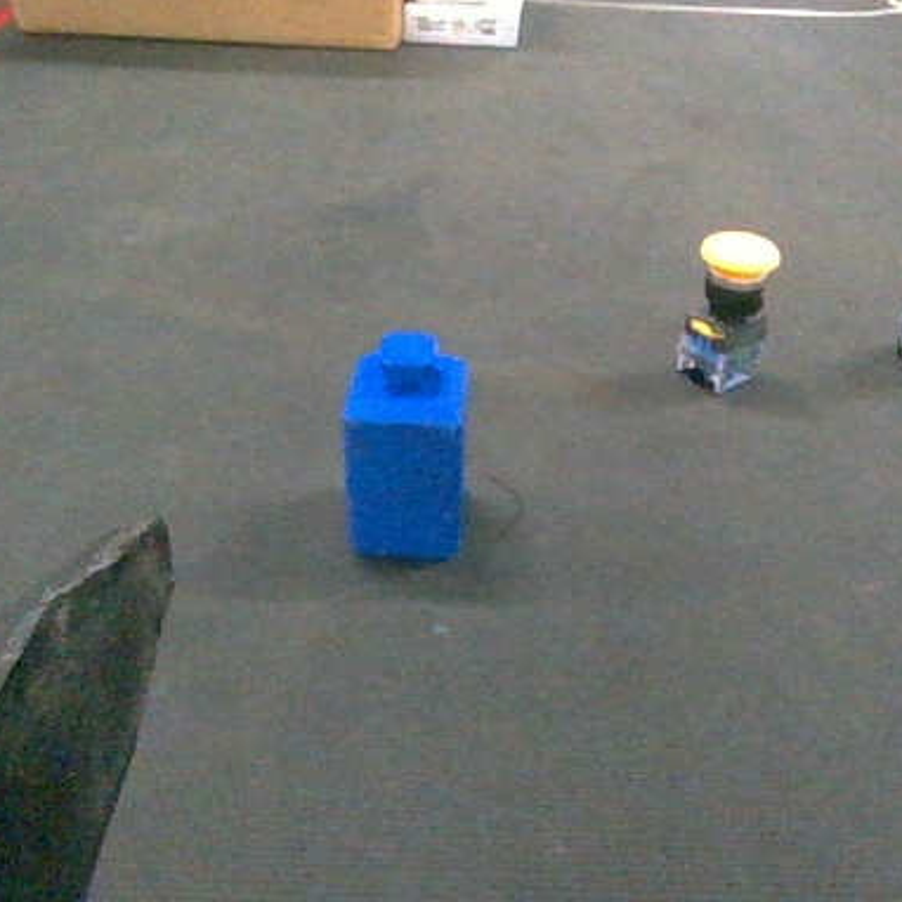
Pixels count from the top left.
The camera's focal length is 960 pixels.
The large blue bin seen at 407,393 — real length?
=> ~3.8 inches
